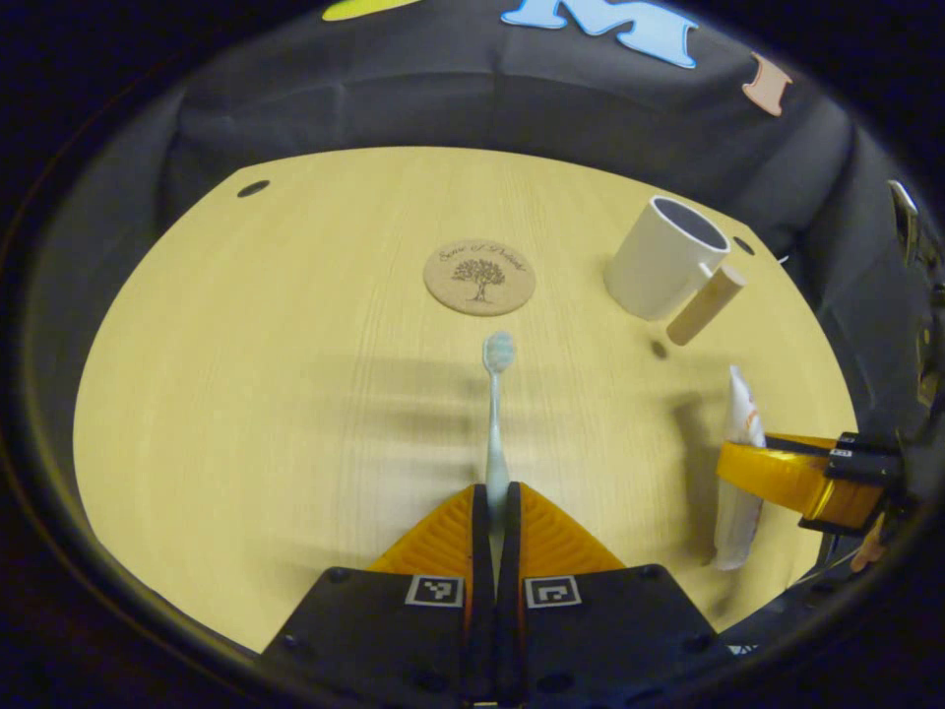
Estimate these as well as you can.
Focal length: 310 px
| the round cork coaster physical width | 9.7 cm |
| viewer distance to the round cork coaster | 26.2 cm |
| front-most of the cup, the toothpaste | the toothpaste |
